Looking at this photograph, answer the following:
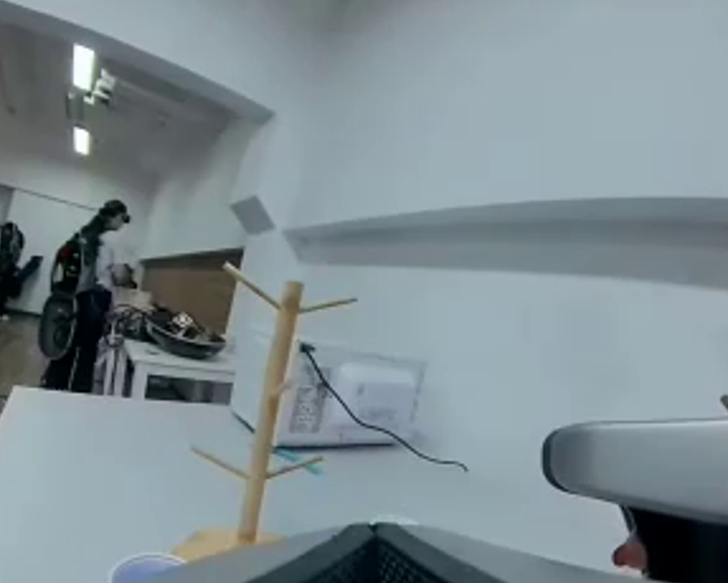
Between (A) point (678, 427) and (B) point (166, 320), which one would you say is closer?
(A) point (678, 427)

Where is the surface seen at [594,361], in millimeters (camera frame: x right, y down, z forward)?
(585, 166, 871)

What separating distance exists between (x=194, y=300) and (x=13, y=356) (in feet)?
6.37

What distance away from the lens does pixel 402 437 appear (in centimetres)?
97.6

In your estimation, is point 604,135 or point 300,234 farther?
point 300,234

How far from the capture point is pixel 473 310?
119.9cm

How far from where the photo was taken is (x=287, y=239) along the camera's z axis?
6.811 ft

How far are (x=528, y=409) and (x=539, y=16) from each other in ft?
4.19

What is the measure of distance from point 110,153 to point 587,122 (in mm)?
6123

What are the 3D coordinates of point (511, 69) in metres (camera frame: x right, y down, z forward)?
(0.478, -0.741, 1.147)

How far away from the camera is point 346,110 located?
6.111 feet

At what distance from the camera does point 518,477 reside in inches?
36.21

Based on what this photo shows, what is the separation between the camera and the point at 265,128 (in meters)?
2.15

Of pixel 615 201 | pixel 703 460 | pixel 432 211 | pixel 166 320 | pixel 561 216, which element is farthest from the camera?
pixel 166 320

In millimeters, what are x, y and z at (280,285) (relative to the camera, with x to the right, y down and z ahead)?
(-454, -38, 2056)

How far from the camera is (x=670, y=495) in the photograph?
0.09 meters

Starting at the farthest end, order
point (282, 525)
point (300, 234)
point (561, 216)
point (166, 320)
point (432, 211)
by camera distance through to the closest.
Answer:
point (300, 234) > point (166, 320) > point (432, 211) > point (561, 216) > point (282, 525)

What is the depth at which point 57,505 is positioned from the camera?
1.184 feet

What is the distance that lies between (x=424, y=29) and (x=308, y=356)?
1.57m

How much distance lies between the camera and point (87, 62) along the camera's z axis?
275.2cm

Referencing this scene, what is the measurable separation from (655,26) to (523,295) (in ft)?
2.82

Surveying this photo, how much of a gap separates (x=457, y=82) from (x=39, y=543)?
162.3 centimetres

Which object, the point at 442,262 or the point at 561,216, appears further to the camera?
the point at 442,262
